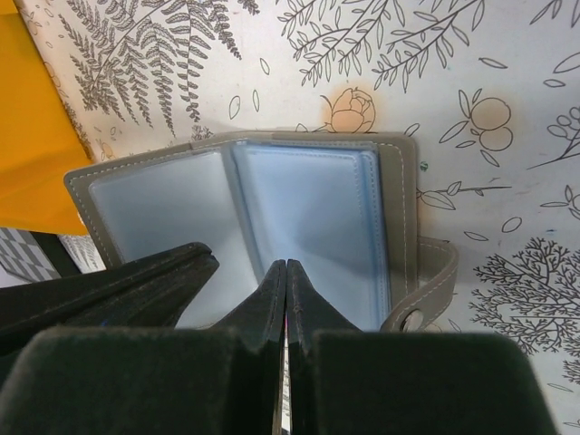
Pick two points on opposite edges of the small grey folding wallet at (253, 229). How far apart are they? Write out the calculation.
Physical size ≈ 13.7 cm
Endpoints: (88, 227), (416, 232)
Apparent size = √((416 - 88)² + (232 - 227)²) = 328 px
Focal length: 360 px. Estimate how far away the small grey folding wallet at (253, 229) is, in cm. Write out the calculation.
Distance from the camera = focal length · physical size / apparent size = 360 · 13.7 / 328 = 15.0 cm
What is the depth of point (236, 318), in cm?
8.6
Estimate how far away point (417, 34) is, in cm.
10.2
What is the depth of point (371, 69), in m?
0.12
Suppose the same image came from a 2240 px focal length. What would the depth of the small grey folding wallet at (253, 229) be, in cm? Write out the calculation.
Distance from the camera = focal length · physical size / apparent size = 2240 · 13.7 / 328 = 93.6 cm
